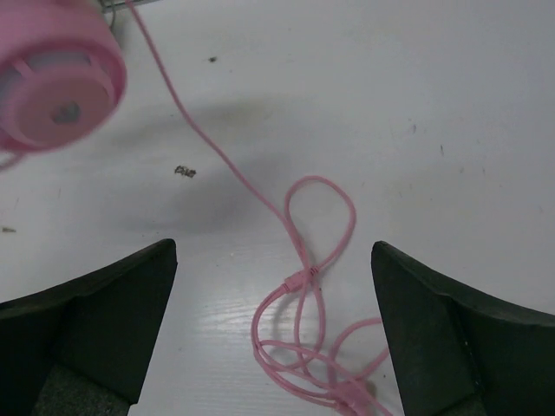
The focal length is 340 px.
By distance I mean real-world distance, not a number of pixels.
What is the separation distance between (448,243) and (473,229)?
0.03m

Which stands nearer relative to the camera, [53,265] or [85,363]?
[85,363]

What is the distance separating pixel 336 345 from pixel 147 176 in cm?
28.6

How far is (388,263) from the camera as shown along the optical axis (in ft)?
0.41

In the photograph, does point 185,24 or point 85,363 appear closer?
point 85,363

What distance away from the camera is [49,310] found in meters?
0.07

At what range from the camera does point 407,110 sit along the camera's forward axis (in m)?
0.37

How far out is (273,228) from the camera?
353 mm

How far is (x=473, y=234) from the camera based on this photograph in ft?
1.01

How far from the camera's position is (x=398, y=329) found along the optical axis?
114mm

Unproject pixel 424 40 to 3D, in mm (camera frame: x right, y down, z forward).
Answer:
(164, -195, 398)

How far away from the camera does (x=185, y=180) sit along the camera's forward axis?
39.7 cm

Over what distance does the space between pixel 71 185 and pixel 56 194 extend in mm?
22

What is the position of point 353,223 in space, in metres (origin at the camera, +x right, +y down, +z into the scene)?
(0.067, 0.017, 0.337)

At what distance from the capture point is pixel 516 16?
383 millimetres

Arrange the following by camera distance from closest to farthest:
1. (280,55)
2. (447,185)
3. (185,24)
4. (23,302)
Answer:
(23,302)
(447,185)
(280,55)
(185,24)

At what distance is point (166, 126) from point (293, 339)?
0.30 meters
